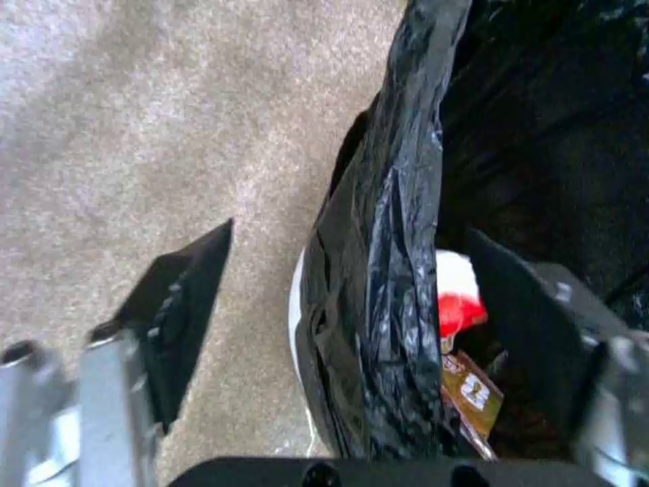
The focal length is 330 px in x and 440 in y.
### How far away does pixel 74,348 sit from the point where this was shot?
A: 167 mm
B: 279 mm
B

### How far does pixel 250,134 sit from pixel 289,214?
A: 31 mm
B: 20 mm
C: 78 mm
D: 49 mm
C

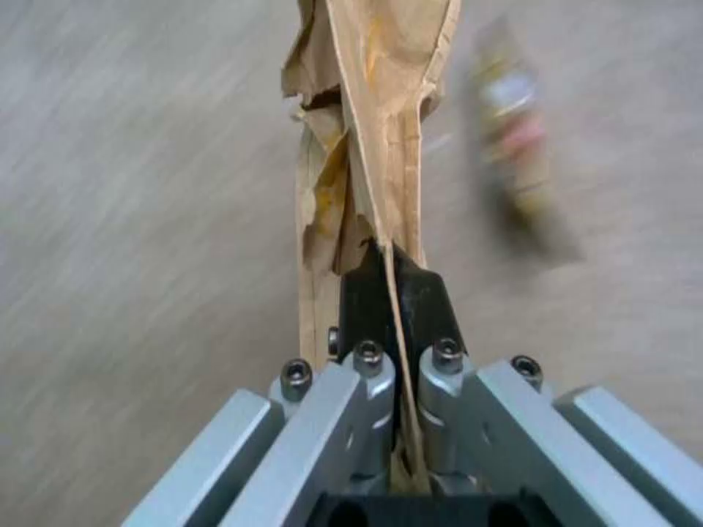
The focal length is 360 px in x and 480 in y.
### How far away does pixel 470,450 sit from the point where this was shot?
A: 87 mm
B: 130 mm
A

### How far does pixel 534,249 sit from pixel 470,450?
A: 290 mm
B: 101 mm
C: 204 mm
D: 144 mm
A

